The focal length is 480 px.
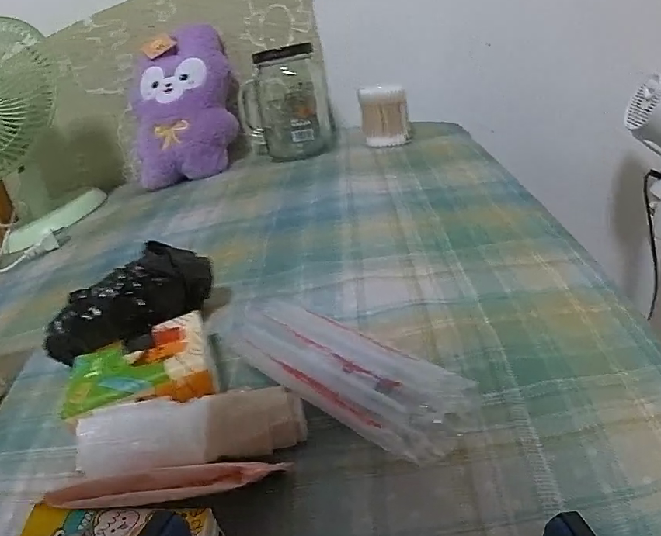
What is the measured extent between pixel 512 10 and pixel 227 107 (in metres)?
0.408

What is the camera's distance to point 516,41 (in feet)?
1.945

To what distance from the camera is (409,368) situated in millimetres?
159

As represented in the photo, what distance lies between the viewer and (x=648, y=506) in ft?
0.375

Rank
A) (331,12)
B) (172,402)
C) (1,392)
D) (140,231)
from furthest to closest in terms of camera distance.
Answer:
(331,12) > (140,231) > (1,392) > (172,402)

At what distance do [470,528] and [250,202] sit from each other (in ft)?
1.213

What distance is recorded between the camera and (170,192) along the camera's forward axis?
21.81 inches

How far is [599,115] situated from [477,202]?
1.455 feet

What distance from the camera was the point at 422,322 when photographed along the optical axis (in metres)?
0.225

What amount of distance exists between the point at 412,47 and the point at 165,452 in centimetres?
60.9

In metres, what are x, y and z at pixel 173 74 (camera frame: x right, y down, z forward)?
(-0.198, -0.257, 0.558)

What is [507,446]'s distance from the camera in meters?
0.151

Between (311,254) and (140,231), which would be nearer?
(311,254)

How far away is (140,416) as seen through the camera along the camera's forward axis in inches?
6.74

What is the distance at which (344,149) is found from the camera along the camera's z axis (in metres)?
0.569

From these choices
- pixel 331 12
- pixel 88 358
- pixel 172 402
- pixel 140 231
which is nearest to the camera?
pixel 172 402

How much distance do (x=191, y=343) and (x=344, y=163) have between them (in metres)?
0.343

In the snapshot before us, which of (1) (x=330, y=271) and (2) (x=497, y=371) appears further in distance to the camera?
(1) (x=330, y=271)

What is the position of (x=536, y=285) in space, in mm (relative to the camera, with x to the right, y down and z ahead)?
(109, 6, 239)

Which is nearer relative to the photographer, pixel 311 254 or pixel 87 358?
pixel 87 358

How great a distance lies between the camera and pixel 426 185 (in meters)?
0.407

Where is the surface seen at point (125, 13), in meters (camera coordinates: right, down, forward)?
(-0.293, -0.387, 0.580)

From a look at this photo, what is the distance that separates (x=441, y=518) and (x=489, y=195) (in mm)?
289
